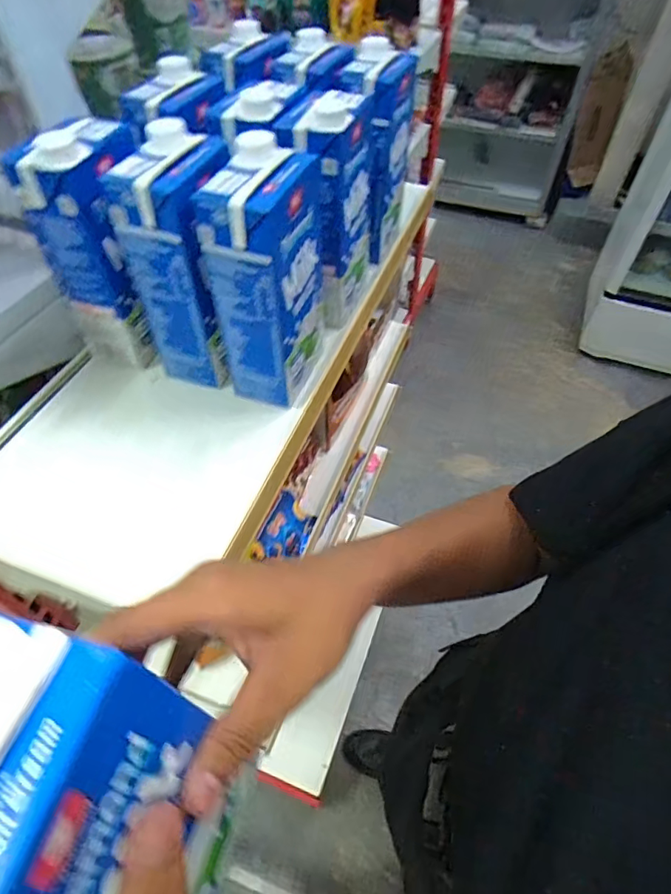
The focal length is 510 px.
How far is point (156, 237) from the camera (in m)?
0.41
